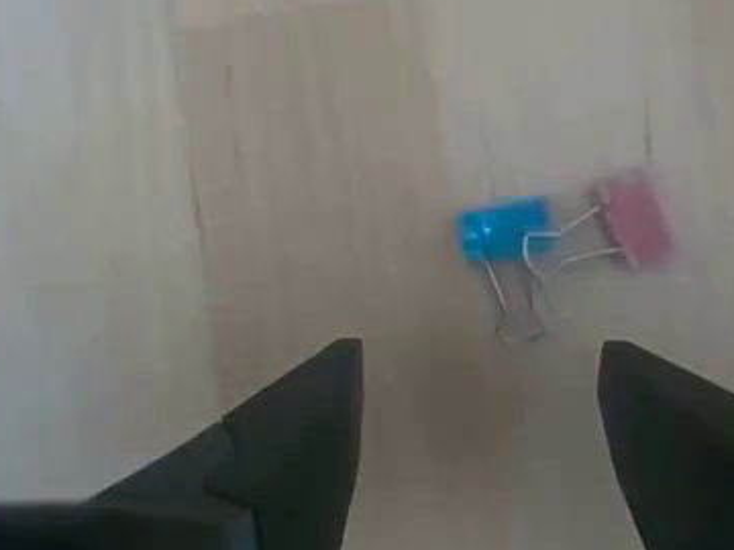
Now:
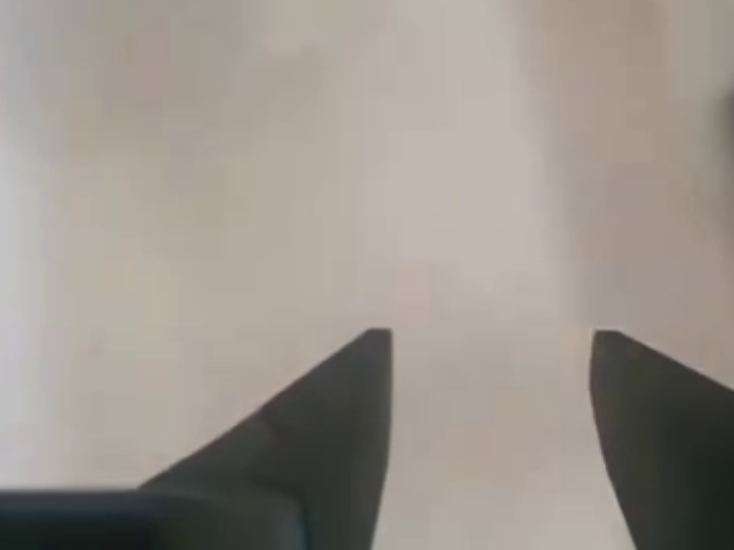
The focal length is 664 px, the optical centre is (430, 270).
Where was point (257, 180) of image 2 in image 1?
out of view
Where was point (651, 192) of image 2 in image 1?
out of view
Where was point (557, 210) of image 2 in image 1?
out of view
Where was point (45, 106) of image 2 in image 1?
out of view
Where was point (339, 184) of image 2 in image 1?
out of view
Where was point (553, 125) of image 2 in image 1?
out of view
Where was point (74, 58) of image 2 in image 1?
out of view
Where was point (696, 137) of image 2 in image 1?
out of view
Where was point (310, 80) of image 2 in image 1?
out of view
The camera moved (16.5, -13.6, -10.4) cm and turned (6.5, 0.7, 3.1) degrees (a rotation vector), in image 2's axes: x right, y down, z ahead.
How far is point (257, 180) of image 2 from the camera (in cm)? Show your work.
Match in image 1: out of view, so can't triangulate
Depth by eye ~ 23.9 cm
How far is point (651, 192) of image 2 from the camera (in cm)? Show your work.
Match in image 1: out of view, so can't triangulate
Depth by eye ~ 23.0 cm
